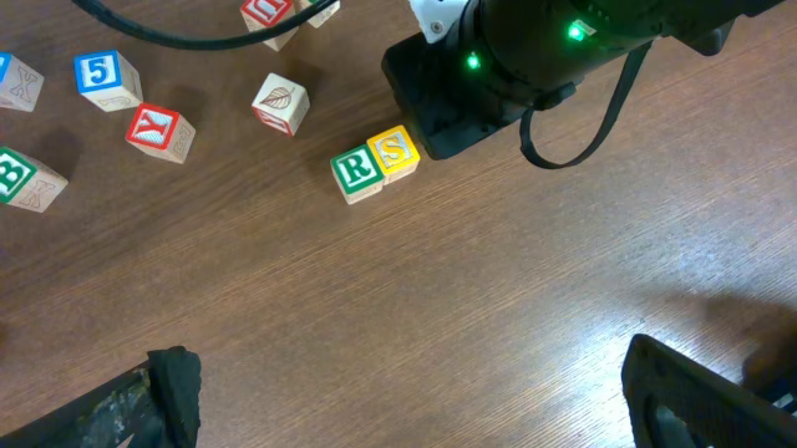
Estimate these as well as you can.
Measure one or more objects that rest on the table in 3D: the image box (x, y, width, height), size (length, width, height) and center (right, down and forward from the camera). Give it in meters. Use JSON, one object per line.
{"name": "wooden letter block", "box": [126, 103, 70, 61], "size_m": [0.033, 0.032, 0.031], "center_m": [-0.175, -0.065, 0.301]}
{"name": "wooden letter block", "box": [73, 50, 70, 62], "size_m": [0.037, 0.035, 0.031], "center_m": [-0.216, -0.106, 0.305]}
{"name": "wooden letter block", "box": [331, 144, 53, 60], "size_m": [0.033, 0.031, 0.031], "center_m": [-0.031, -0.035, 0.308]}
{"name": "wooden letter block", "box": [252, 73, 58, 64], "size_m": [0.033, 0.032, 0.031], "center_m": [-0.089, -0.089, 0.313]}

